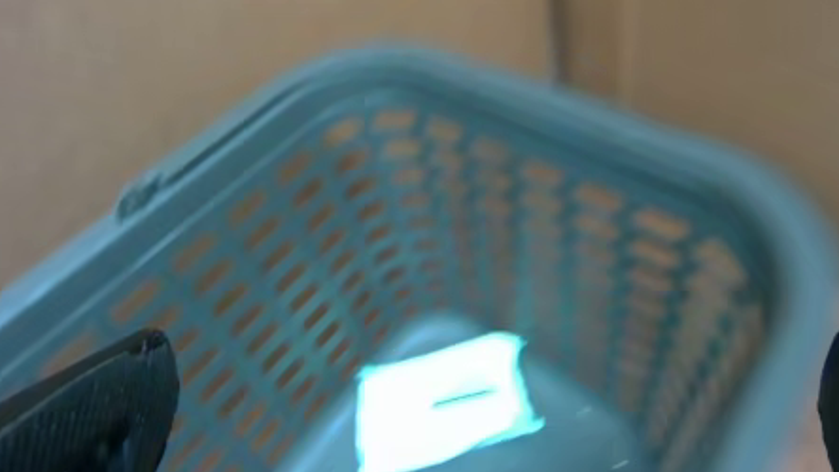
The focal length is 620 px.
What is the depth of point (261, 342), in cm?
37.9
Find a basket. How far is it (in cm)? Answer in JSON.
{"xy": [420, 204], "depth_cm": 41.6}
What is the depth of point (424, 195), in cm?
40.9
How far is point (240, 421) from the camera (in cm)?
38.7
